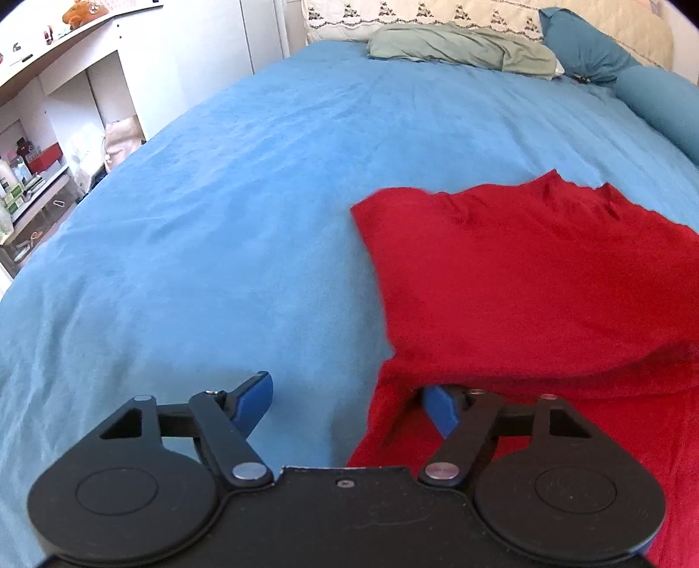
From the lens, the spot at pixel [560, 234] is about 20.4 centimetres away.
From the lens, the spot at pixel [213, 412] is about 8.5 centimetres away.
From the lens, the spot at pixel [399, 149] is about 31.2 centimetres away.
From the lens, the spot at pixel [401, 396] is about 13.5 centimetres away.
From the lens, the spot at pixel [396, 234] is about 20.1 centimetres away.
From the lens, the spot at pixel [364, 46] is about 91.8 centimetres away.
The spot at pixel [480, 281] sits 16.4 centimetres from the camera.
